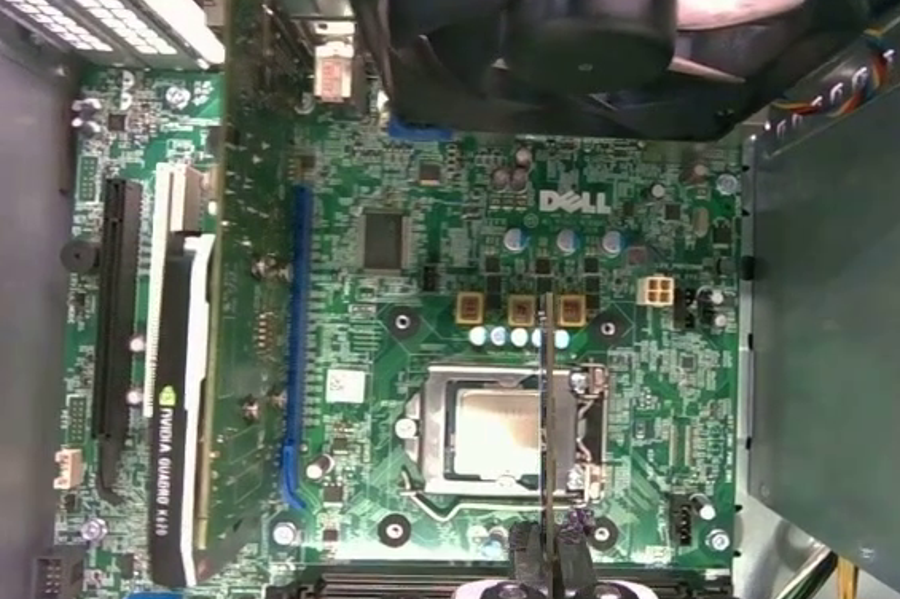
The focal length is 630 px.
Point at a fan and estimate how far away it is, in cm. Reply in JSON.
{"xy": [628, 24], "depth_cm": 12.2}
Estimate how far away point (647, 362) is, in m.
0.234
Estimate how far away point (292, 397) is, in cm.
21.6
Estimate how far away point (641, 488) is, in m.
0.232
